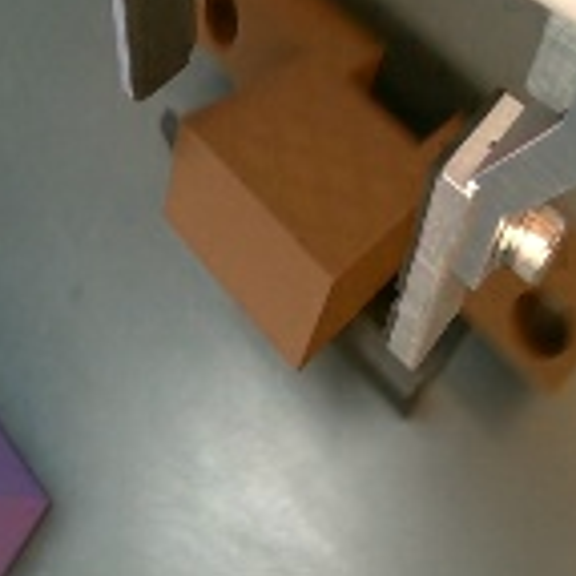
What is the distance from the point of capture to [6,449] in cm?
25.9

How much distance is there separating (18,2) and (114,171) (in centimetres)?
9.8

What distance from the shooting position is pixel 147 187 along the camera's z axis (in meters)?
0.288

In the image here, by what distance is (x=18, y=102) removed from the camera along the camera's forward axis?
308mm

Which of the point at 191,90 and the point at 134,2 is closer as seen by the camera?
the point at 134,2

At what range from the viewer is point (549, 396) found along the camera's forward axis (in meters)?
0.246

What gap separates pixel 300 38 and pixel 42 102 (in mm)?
144

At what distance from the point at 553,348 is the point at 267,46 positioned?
0.133 metres

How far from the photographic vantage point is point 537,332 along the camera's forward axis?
228 mm

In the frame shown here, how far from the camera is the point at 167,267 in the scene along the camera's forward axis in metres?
0.279

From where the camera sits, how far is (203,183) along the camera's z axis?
0.187m

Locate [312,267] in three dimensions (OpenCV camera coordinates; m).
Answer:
(0.006, -0.004, 0.172)

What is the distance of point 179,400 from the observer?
265 millimetres

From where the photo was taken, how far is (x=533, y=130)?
0.342 feet

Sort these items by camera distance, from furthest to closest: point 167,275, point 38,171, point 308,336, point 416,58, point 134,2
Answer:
point 38,171 > point 167,275 > point 416,58 > point 308,336 > point 134,2

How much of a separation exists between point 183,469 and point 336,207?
11.8cm

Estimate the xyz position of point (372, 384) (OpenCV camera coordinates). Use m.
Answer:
(0.033, 0.029, 0.253)

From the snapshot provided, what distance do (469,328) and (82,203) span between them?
17.7 centimetres

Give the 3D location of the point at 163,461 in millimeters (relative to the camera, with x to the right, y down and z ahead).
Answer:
(-53, 55, 261)

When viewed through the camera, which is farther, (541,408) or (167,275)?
(167,275)

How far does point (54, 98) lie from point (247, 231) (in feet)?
0.563

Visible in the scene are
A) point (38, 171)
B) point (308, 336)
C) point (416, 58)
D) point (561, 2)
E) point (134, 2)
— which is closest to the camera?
point (561, 2)

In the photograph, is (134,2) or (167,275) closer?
(134,2)
